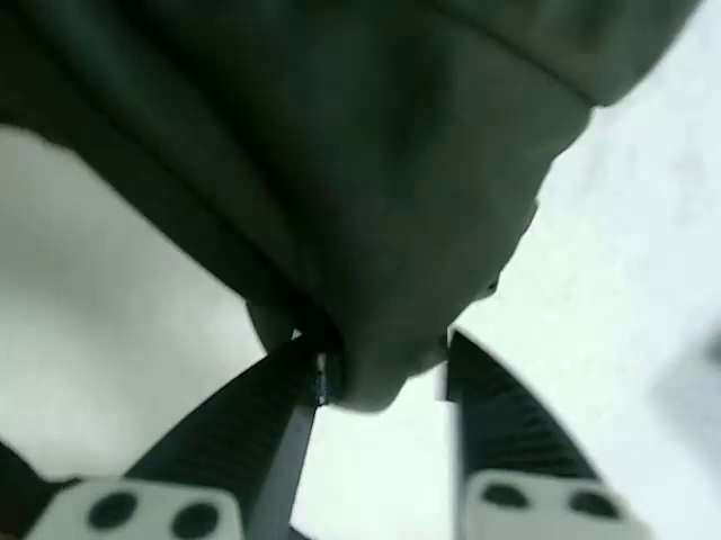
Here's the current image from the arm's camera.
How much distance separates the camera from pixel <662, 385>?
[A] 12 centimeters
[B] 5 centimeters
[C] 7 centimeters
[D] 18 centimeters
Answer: [D] 18 centimeters
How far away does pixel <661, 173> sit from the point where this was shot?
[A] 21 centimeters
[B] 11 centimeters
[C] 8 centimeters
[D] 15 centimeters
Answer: [D] 15 centimeters
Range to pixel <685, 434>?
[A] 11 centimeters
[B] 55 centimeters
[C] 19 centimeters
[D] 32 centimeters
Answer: [C] 19 centimeters
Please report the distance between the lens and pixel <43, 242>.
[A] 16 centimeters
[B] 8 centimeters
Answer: [A] 16 centimeters
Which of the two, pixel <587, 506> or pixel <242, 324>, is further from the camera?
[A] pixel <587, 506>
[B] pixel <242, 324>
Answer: [B] pixel <242, 324>
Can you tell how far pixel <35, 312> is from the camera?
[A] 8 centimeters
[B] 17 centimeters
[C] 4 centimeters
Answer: [B] 17 centimeters
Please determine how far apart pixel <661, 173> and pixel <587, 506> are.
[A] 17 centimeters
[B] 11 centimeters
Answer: [B] 11 centimeters
